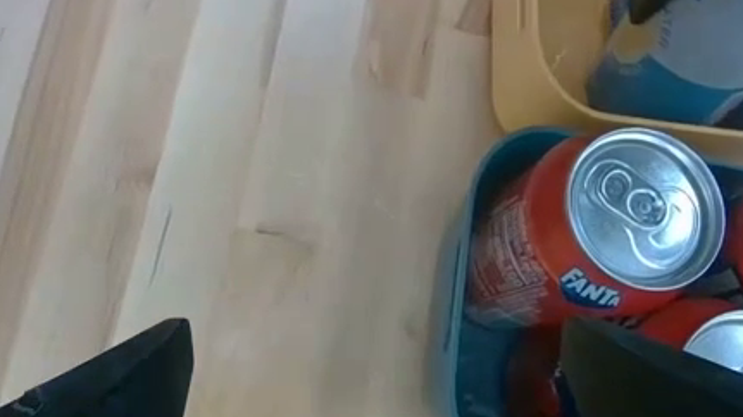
Question: If the left half of the photo were blacked out, could you still see the silver can at pixel column 645, row 202?
Answer: Yes.

Question: Which side, left or right, should the arm veer to deliberately nudge the white-and-blue soda can at pixel column 688, row 62?
Answer: Right.

Question: Sorting detections by x ascending, would the white-and-blue soda can at pixel column 688, row 62 come after or before an object sitting exactly at the image centre?
Answer: After.

